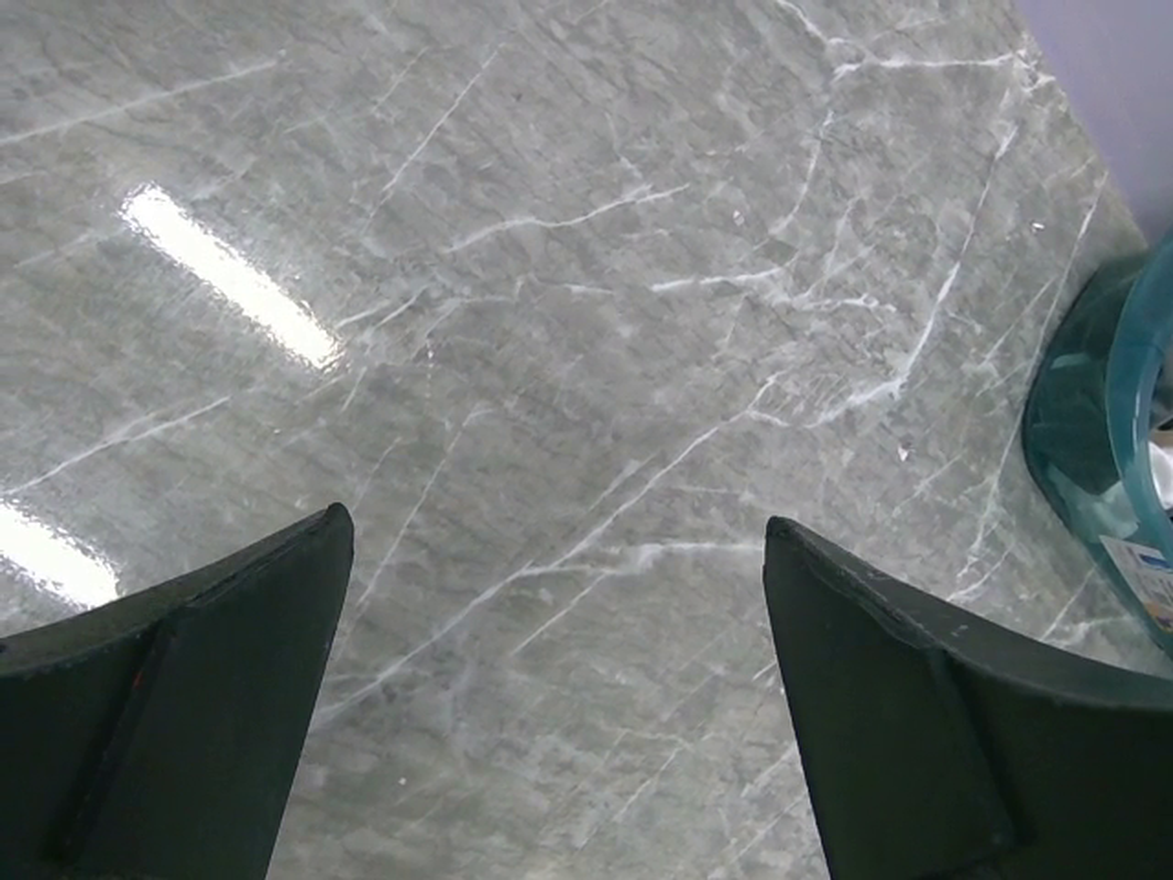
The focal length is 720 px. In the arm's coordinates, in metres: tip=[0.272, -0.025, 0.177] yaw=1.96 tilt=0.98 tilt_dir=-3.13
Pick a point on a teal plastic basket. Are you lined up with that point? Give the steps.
Teal plastic basket: pixel (1089, 420)
Going straight down, the gripper lands at: (378, 485)
Gap right in the image ≈ 0.416 m
Gap up in the image ≈ 0.038 m
Image right, in the arm's axes = (cos(yaw), sin(yaw)) = (cos(1.96), sin(1.96)) = (-0.379, 0.925)
Image up, in the arm's axes = (-sin(yaw), cos(yaw)) = (-0.925, -0.379)
Move = gap right * image right + gap up * image up = 0.416 * (-0.379, 0.925) + 0.038 * (-0.925, -0.379) = (-0.193, 0.370) m
New position = tip + move = (0.272, -0.025) + (-0.193, 0.370) = (0.079, 0.345) m
Length of the move = sqrt((-0.193)^2 + 0.370^2) = 0.417 m
Lined up (within 0.02 m)? 0.417 >= 0.02, so no
